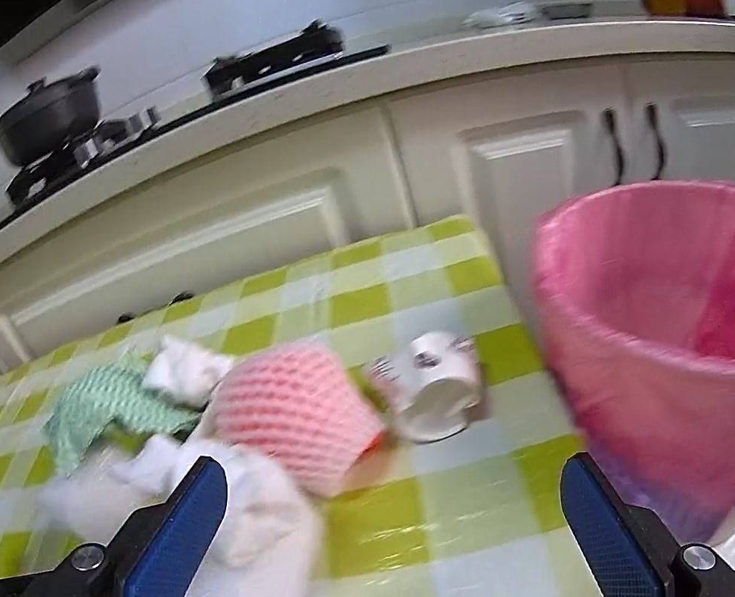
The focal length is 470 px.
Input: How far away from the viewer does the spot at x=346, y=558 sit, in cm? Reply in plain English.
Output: The spot at x=346, y=558 lies at roughly 22.0 cm from the camera.
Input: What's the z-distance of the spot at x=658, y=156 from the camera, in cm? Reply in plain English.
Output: Measured from the camera, the spot at x=658, y=156 is 50.5 cm away.
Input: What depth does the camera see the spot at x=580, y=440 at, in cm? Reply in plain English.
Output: In this image, the depth of the spot at x=580, y=440 is roughly 24.1 cm.
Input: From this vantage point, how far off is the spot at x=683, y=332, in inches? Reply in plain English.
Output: The distance between the lens and the spot at x=683, y=332 is 14.5 in.
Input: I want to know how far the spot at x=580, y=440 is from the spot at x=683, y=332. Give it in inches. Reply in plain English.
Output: As the crow flies, the spot at x=580, y=440 to the spot at x=683, y=332 is 8.8 in.
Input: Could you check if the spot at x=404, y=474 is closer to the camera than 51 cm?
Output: yes
